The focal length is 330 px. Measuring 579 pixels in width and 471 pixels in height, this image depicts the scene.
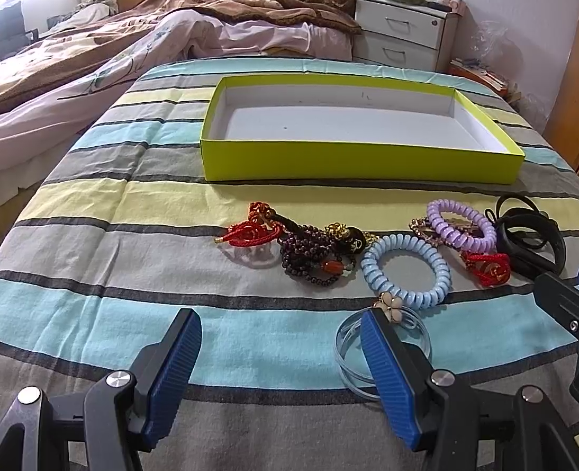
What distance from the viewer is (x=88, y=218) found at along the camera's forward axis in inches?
7.87

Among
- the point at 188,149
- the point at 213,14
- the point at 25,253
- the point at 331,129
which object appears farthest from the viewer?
the point at 213,14

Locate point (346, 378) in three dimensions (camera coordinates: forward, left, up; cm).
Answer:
(13.8, -2.7, -6.5)

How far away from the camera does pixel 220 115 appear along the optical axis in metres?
0.301

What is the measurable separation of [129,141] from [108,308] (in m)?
0.178

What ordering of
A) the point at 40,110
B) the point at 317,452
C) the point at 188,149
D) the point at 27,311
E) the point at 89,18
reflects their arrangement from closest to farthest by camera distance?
1. the point at 317,452
2. the point at 27,311
3. the point at 188,149
4. the point at 40,110
5. the point at 89,18

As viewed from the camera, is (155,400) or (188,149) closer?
(155,400)

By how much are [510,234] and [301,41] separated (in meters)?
1.061

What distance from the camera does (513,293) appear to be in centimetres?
17.2

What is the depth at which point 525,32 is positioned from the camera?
1.049 m

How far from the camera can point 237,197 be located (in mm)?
224

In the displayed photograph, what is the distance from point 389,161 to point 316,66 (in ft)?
0.935

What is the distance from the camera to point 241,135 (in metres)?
0.283

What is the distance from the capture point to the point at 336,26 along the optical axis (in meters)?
1.138

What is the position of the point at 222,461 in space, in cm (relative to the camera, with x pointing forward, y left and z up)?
(11.0, 2.8, -9.4)

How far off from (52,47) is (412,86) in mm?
1497

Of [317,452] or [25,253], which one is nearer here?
[317,452]

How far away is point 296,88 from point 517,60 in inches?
62.88

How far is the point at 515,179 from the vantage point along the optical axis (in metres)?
0.252

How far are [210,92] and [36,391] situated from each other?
37.2 centimetres

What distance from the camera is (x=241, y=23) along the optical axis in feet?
3.030

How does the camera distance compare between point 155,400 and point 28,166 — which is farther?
point 28,166

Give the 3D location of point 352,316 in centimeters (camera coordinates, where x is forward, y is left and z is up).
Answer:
(16.2, -3.2, -4.1)
